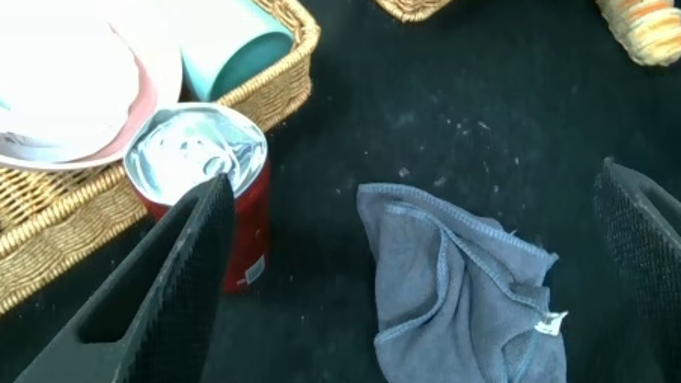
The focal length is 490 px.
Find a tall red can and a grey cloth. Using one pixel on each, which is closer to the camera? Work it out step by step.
Tall red can: pixel (198, 140), depth ≈ 20.7 cm
Grey cloth: pixel (472, 367), depth ≈ 30.3 cm
Depths: 20.7 < 30.3
Answer: tall red can
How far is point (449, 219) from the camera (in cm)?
33.8
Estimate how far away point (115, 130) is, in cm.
29.5
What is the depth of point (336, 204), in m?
0.364
